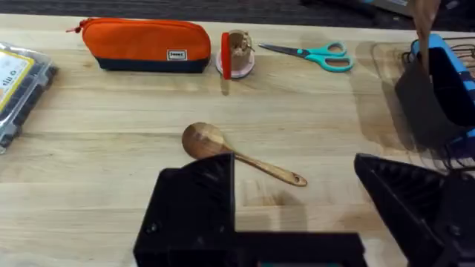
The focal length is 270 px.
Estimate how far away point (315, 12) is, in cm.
187.0
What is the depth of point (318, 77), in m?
0.585
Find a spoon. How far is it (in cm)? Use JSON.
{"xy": [241, 157], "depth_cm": 49.8}
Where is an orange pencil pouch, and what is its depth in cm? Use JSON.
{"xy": [145, 44], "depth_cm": 50.0}
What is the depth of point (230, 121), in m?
0.530
